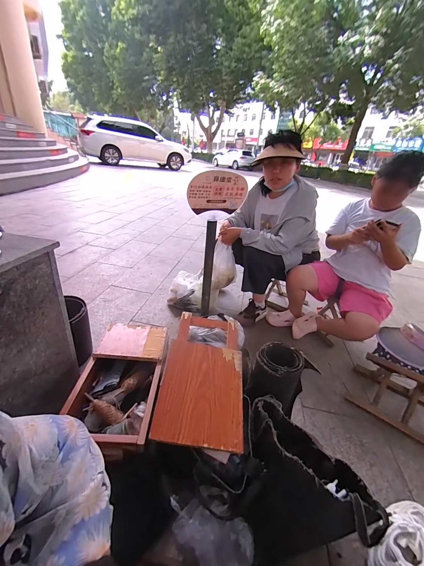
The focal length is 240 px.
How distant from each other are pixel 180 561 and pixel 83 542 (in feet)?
1.720

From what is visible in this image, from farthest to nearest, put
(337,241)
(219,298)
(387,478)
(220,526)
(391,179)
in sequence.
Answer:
(219,298) > (337,241) > (391,179) > (387,478) > (220,526)

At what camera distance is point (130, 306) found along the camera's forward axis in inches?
52.29

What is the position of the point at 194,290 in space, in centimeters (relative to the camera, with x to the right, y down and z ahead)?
(-9.1, 3.9, 123.6)

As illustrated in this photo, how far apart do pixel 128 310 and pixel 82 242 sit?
115.3 centimetres

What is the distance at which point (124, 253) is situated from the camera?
1.886 meters

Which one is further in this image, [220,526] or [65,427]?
[220,526]

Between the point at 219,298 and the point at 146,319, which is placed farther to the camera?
the point at 219,298

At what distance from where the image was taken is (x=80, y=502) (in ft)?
0.724

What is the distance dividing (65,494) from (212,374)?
1.591 feet

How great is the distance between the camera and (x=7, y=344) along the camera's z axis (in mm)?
579

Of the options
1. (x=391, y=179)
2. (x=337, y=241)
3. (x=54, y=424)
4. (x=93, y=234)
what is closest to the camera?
(x=54, y=424)

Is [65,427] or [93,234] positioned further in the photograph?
[93,234]

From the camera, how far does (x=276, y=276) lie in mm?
1244

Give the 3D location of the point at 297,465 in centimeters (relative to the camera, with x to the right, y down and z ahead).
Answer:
(19.4, 41.3, 54.8)

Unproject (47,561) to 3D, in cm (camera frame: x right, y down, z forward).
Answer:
(-13.5, 22.9, 20.0)

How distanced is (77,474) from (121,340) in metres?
0.654

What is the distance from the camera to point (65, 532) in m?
0.211

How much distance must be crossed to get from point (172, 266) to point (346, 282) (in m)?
1.134

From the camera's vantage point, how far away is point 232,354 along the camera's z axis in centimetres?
74.8

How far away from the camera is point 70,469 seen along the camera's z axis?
242mm

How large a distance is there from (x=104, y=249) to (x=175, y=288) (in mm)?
955

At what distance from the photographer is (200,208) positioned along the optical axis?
85.7 centimetres
